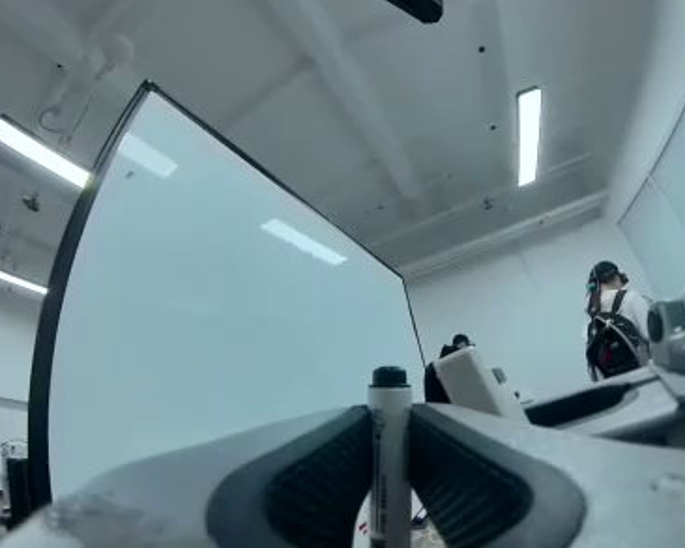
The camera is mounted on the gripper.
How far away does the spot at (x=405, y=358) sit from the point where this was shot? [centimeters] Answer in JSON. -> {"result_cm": 113.1}
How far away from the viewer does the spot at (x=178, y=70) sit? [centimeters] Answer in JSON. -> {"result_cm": 209.7}
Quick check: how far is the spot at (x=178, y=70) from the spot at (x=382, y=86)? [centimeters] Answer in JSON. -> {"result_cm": 196.3}
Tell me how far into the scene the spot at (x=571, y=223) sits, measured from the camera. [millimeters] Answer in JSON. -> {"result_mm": 3796}
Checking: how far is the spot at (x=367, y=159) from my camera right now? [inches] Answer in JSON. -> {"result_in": 123.2}
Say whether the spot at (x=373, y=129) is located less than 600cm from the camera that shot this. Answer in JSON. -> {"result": true}
